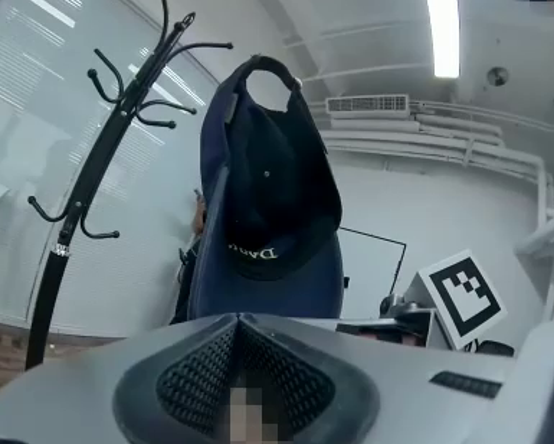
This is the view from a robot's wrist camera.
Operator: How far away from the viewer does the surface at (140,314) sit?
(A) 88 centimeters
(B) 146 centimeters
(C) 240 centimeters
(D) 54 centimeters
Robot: B
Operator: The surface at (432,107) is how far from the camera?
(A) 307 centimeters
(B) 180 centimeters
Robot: B
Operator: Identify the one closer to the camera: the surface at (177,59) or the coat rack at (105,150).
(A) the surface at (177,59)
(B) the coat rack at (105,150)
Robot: B
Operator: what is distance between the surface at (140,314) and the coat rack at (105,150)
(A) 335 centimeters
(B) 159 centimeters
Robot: B
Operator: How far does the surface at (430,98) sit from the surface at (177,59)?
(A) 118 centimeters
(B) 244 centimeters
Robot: B
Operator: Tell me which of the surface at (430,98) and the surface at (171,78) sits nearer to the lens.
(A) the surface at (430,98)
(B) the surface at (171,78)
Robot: B
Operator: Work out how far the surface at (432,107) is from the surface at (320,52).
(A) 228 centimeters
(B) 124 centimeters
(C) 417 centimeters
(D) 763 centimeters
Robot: B
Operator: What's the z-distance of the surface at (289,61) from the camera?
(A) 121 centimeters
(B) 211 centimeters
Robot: B
